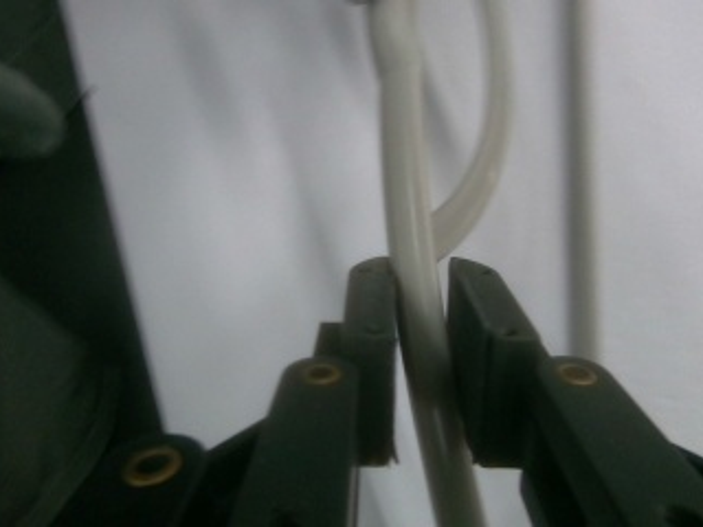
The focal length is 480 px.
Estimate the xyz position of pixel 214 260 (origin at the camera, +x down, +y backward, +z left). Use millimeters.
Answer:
(-1, -156, 44)

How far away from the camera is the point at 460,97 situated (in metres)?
0.17

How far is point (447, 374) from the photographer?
0.09m

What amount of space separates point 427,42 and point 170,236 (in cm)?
11.6

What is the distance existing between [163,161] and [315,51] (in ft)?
0.22

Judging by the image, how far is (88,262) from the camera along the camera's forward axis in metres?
0.16

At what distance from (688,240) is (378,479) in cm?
13.5

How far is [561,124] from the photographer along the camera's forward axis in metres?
0.17

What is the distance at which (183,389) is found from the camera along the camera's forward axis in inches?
5.76

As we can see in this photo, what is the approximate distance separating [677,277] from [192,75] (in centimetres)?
18.4

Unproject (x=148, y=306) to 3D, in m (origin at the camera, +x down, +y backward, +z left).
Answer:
(0.013, -0.152, 0.063)

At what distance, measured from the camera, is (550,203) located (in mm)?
164

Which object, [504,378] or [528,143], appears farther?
[528,143]

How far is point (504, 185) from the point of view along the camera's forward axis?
6.50 inches

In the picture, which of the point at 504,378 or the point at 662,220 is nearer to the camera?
the point at 504,378

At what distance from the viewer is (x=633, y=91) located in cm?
17.6

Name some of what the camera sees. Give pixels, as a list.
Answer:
- hanger rod (405, 165)
